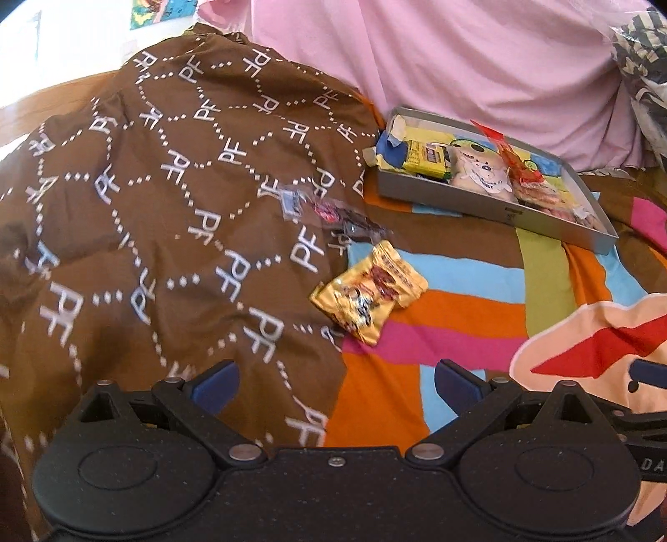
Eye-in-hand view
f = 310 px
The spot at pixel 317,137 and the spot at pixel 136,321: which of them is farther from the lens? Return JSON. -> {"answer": "spot at pixel 317,137"}
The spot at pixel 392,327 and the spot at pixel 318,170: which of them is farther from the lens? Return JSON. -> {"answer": "spot at pixel 318,170"}
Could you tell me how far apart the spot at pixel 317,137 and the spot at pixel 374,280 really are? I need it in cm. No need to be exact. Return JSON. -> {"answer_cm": 17}
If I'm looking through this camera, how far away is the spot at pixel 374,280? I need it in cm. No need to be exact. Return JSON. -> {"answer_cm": 27}
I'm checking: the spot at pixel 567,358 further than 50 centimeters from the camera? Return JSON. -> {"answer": false}
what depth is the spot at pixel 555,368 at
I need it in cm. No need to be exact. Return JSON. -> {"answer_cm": 24}
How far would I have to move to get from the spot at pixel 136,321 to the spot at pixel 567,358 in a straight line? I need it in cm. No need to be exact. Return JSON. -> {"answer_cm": 38}
